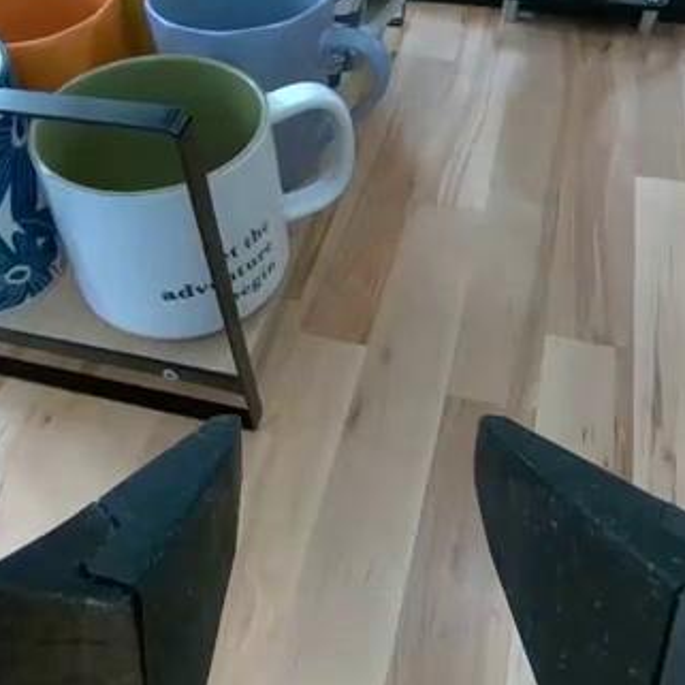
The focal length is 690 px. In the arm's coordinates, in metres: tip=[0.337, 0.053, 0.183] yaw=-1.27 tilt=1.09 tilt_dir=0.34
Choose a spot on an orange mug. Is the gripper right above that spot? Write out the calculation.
Orange mug: at (48, 3)
Going straight down, the gripper lands: below the picture
Offset right in the picture: about -0.148 m
Offset up in the picture: about 0.300 m
Picture right, in the arm's axes = (cos(yaw), sin(yaw)) = (cos(-1.27), sin(-1.27)) = (0.296, -0.955)
Picture up, in the arm's axes = (-sin(yaw), cos(yaw)) = (0.955, 0.296)
Move = offset right * picture right + offset up * picture up = -0.148 * (0.296, -0.955) + 0.300 * (0.955, 0.296) = (0.243, 0.230) m
New position = tip + move = (0.337, 0.053) + (0.243, 0.230) = (0.580, 0.283) m
Length of the move = sqrt(0.243^2 + 0.230^2) = 0.335 m
Lined up (within 0.02 m)? 0.335 >= 0.02, so no
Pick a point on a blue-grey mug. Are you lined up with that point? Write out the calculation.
Blue-grey mug: at (237, 3)
Going straight down, the gripper lands: below the picture
Offset right in the picture: about -0.050 m
Offset up in the picture: about 0.298 m
Picture right, in the arm's axes = (cos(yaw), sin(yaw)) = (cos(-1.27), sin(-1.27)) = (0.296, -0.955)
Picture up, in the arm's axes = (-sin(yaw), cos(yaw)) = (0.955, 0.296)
Move = offset right * picture right + offset up * picture up = -0.050 * (0.296, -0.955) + 0.298 * (0.955, 0.296) = (0.270, 0.136) m
New position = tip + move = (0.337, 0.053) + (0.270, 0.136) = (0.607, 0.189) m
Length of the move = sqrt(0.270^2 + 0.136^2) = 0.302 m
Lined up (within 0.02 m)? 0.302 >= 0.02, so no
